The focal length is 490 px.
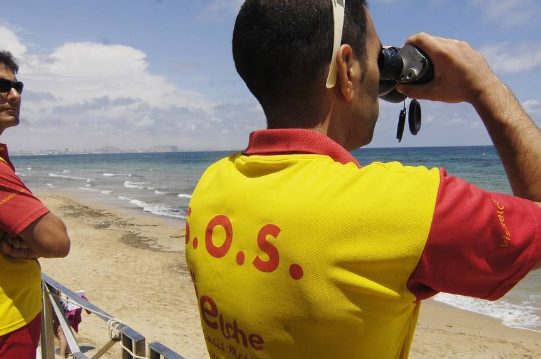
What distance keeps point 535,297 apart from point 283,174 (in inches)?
450

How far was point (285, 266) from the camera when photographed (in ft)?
2.79

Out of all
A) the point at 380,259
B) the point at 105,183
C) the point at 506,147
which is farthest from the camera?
the point at 105,183

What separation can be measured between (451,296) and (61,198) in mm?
26434

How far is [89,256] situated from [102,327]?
6.64 metres

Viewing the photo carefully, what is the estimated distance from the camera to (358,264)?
2.62 ft

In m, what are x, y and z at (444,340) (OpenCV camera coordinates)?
(3.03, 2.81, 8.31)

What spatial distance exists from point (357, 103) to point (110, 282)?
10621 millimetres

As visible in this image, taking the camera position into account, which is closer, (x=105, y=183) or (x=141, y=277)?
(x=141, y=277)

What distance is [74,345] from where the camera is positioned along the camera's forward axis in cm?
337

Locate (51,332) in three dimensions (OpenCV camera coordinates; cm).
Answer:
(-174, 122, 382)

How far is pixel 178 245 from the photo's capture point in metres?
15.9

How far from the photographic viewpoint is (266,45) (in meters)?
1.03

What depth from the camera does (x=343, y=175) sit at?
86cm

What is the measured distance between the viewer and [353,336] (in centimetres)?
85

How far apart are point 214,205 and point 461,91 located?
2.06 ft

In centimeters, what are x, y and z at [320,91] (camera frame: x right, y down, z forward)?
(11, -19, 104)

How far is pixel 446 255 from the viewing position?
79 cm

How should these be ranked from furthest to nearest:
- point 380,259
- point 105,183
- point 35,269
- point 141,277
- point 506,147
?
point 105,183 > point 141,277 > point 35,269 > point 506,147 > point 380,259

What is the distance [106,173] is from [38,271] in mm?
65572

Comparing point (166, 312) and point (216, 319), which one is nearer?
point (216, 319)

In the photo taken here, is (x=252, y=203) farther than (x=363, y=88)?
No

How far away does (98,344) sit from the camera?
21.4 feet
